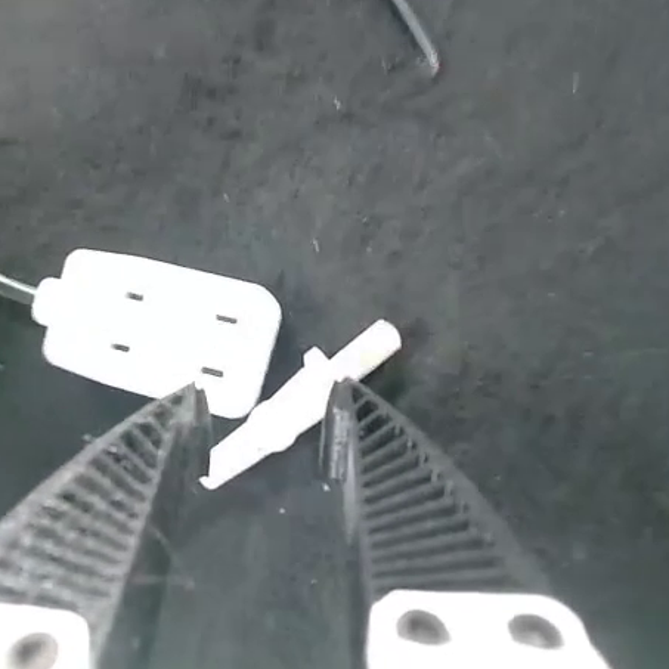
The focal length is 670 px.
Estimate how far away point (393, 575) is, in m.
0.087
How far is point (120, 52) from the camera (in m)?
0.178
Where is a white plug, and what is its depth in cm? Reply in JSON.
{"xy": [139, 325], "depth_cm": 15.1}
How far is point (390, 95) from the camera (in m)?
0.167
